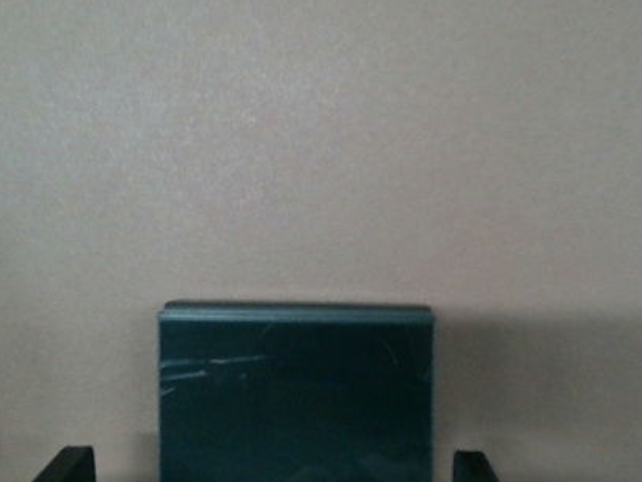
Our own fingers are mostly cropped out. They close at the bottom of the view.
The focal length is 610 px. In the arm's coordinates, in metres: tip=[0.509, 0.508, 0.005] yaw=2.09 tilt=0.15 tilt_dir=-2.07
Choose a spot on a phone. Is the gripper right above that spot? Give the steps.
Phone: pixel (295, 454)
Where the gripper would land: (279, 465)
Gap right in the image ≈ 0.004 m
Gap up in the image ≈ 0.003 m
Image right, in the arm's axes = (cos(yaw), sin(yaw)) = (cos(2.09), sin(2.09)) = (-0.496, 0.868)
Image up, in the arm's axes = (-sin(yaw), cos(yaw)) = (-0.868, -0.496)
Move = gap right × image right + gap up × image up = 0.004 × (-0.496, 0.868) + 0.003 × (-0.868, -0.496) = (-0.005, 0.002) m
New position = tip + move = (0.509, 0.508) + (-0.005, 0.002) = (0.504, 0.510) m
Length of the move = √((-0.005)² + 0.002²) = 0.005 m
Lined up (within 0.02 m)? 0.005 < 0.02, so yes
